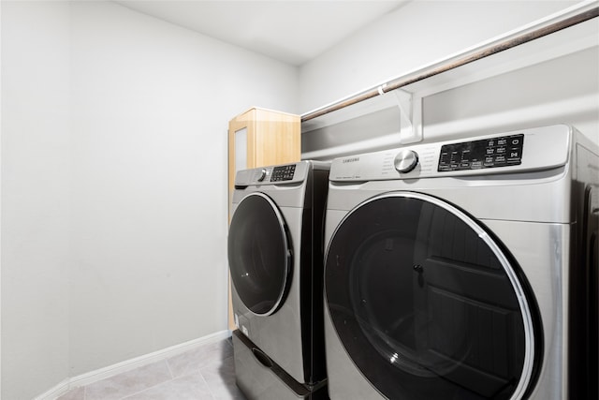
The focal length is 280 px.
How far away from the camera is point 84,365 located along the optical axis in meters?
1.66

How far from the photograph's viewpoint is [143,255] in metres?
1.85

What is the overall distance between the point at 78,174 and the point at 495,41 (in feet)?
7.19

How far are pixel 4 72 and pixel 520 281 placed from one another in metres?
2.11

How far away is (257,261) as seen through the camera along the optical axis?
1297mm

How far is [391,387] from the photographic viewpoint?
2.62 feet

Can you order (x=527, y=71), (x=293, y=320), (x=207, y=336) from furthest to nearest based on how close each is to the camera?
(x=207, y=336) → (x=527, y=71) → (x=293, y=320)

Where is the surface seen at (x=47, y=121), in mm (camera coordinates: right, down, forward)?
(-1339, -417, 1472)

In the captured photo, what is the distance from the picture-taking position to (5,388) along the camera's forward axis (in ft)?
4.19

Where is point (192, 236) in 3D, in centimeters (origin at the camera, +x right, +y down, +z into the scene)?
(-79, 27, 203)

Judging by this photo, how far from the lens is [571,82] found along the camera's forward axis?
3.84ft

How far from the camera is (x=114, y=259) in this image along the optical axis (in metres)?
1.75

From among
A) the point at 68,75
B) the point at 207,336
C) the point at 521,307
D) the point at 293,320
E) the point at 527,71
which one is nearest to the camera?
the point at 521,307

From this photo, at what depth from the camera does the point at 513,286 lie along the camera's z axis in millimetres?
572

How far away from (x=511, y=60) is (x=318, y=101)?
4.72ft

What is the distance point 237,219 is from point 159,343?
1161mm

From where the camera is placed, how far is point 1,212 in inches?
50.1

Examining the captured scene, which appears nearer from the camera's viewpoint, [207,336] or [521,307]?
[521,307]

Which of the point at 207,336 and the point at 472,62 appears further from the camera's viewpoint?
the point at 207,336

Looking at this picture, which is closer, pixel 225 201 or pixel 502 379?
pixel 502 379

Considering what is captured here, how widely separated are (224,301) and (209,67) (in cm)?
180

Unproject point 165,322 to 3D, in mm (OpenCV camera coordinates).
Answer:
(-934, 852, 1927)

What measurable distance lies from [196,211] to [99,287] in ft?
2.41
